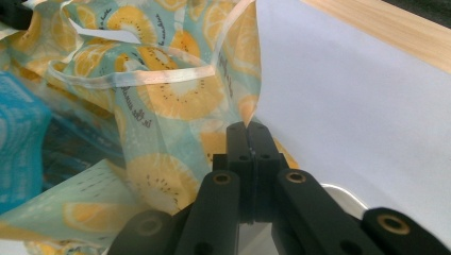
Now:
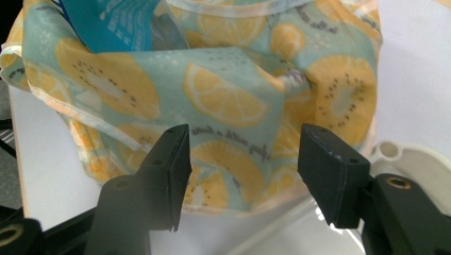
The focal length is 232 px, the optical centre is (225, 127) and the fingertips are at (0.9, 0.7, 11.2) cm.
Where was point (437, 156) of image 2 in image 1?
[347, 191]
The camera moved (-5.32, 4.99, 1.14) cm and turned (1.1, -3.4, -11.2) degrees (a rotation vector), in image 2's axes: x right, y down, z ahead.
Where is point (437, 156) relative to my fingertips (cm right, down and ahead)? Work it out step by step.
Match in image 1: (347, 191)
Lens distortion: small
Without the rotation = (347, 191) rotated by (-1.1, 3.4, 11.2) degrees = (350, 223)
Disparity in x = 350 − 437 = -87 px
Pixels from centre = 350 − 225 = 125 px
Depth = (focal length × move right − pixels from centre × move ahead) ÷ disparity = (232 × (-5.32) − 125 × 1.14) ÷ (-87) = (-1234.24 − 142.5) ÷ (-87) = -1376.74 ÷ (-87) = 15.8 cm
Right of the camera ≈ 14.6 cm
Down from the camera ≈ 2.0 cm
From the fingertips = (right, down, depth) − fingertips = (14.6, 2.0, 15.8) − (0.9, 0.7, 11.2) = (13.7, 1.3, 4.6) cm
Would closing now pinch that exact spot? no
